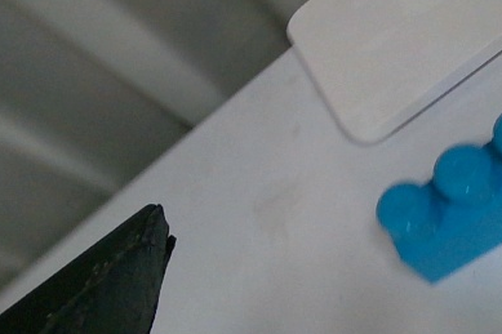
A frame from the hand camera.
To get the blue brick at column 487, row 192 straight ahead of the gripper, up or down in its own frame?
down
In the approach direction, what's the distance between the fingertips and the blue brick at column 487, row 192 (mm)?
109 mm
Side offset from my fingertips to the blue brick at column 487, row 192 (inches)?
right: 2.5 in
